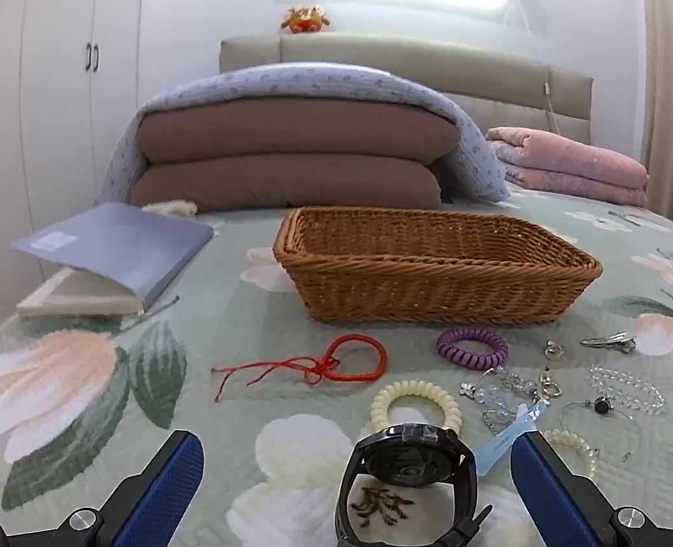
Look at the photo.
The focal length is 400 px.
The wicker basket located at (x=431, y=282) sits 11.7 inches from the camera.
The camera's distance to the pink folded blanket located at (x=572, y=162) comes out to 48.2 inches.
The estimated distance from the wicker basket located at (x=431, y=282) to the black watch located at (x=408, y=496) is 6.6 inches.
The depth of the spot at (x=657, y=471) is 6.2 inches.
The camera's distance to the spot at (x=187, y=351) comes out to 11.3 inches.
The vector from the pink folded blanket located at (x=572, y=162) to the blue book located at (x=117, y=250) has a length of 56.1 inches.
